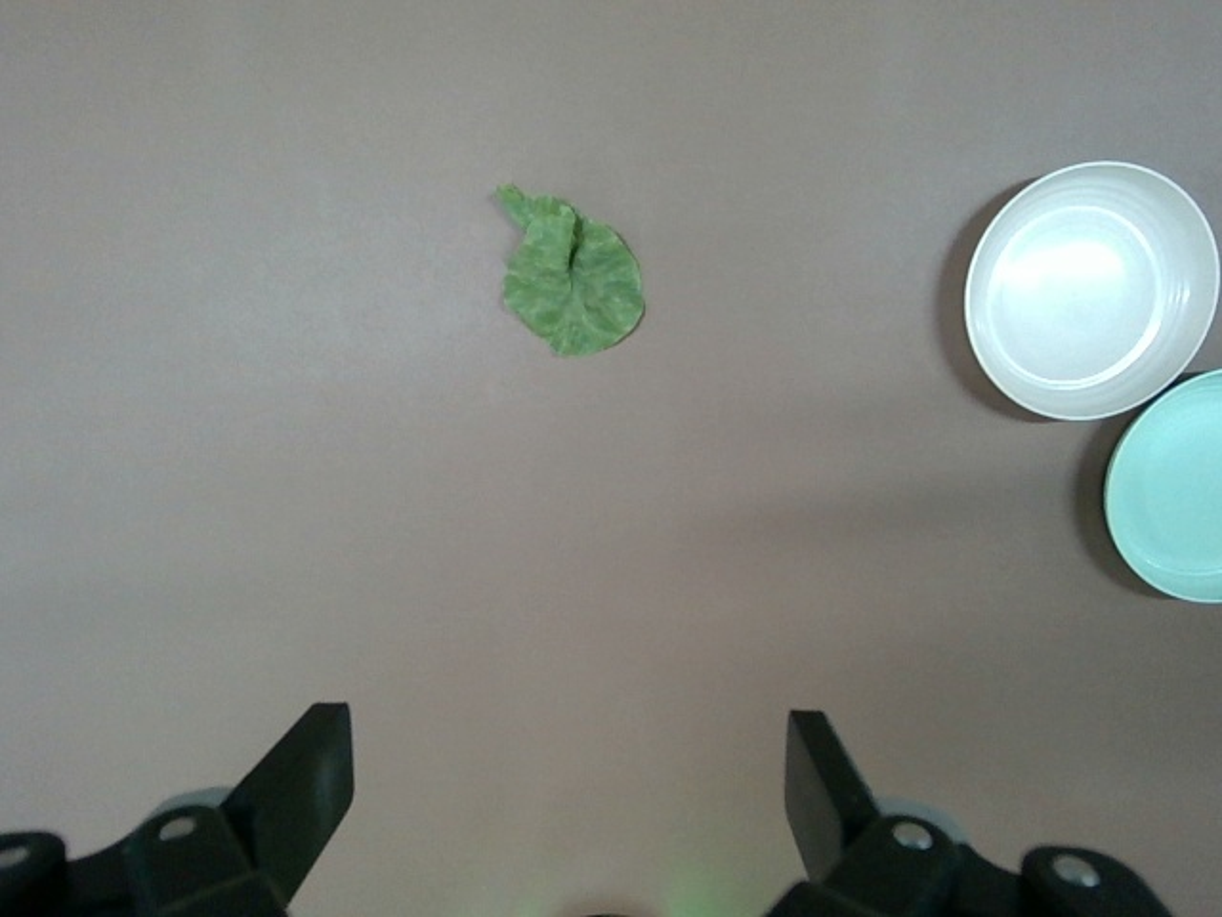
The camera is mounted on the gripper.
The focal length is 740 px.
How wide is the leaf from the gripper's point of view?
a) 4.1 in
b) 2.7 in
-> a)
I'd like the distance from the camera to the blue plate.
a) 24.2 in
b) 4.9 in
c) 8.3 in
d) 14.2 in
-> a)
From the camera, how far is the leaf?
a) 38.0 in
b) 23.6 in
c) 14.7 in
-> b)
